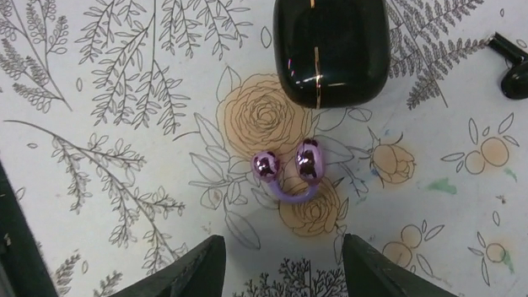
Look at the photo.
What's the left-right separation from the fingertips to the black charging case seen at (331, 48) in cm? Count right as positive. 1.8
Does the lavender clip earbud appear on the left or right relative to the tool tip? right
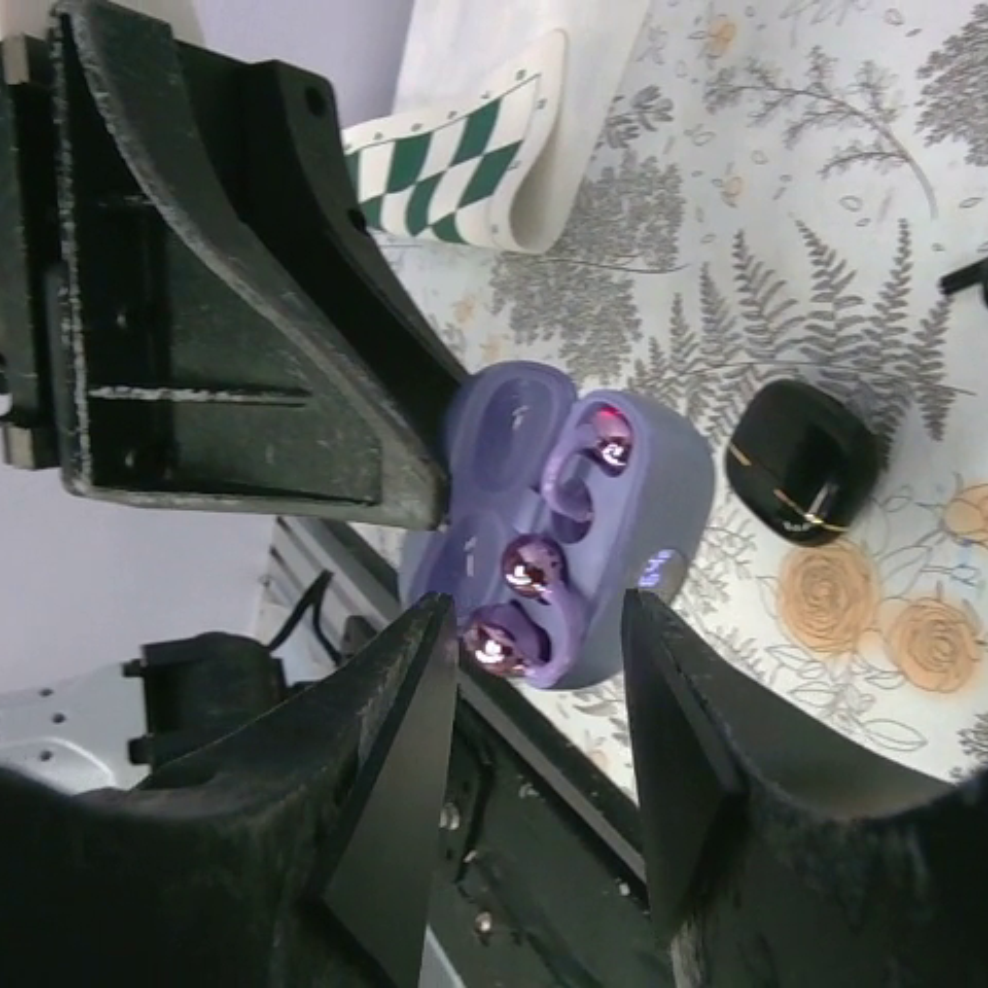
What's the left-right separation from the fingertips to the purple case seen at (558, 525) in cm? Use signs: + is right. 0.4
